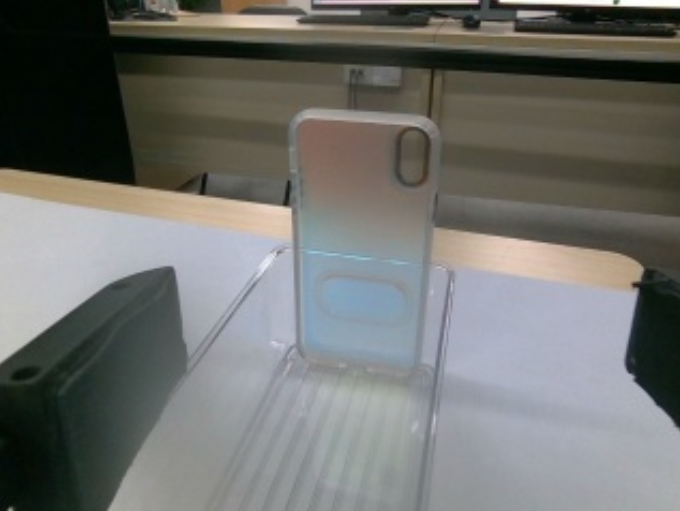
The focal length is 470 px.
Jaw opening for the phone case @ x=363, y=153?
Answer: 7.3 cm
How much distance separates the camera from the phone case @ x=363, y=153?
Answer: 22.4 cm
